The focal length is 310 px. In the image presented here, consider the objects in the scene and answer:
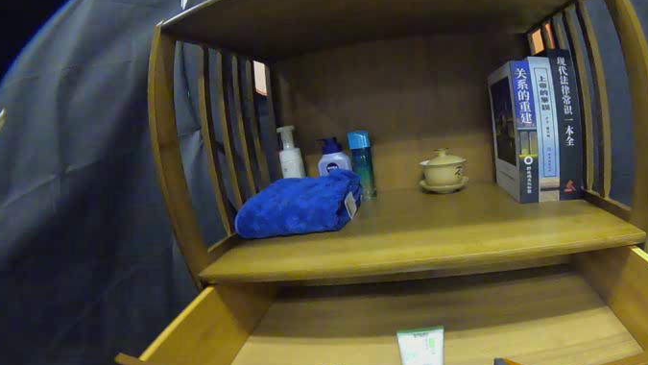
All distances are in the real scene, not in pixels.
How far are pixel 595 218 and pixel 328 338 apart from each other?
39.7 cm

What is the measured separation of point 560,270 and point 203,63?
684 mm

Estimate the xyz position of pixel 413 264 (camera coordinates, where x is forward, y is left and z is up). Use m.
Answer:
(0.295, -0.088, -0.094)

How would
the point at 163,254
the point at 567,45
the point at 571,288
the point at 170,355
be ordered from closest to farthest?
the point at 170,355 < the point at 571,288 < the point at 567,45 < the point at 163,254

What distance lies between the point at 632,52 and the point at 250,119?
62.4cm

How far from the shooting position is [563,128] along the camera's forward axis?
1.220 ft

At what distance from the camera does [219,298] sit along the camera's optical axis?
14.87 inches

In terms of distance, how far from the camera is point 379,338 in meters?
0.337

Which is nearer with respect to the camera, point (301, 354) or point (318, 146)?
point (301, 354)

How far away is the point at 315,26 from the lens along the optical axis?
529 millimetres

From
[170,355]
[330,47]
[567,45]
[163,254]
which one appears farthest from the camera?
[163,254]

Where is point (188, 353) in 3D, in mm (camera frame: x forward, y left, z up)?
(287, 173, -203)

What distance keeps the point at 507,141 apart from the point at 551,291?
29.2 cm

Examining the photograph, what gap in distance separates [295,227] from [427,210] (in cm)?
20.2

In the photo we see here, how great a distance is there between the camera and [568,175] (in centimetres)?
37.7

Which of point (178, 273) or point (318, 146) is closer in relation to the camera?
point (318, 146)

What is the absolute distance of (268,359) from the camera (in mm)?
340

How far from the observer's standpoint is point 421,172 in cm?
65.5

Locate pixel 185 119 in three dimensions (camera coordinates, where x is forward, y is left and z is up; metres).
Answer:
(1.168, 0.571, 0.311)

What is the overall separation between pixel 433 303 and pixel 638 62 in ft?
1.505

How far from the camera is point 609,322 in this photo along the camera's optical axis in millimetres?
218

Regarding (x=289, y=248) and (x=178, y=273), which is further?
(x=178, y=273)

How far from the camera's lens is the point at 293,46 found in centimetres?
62.7
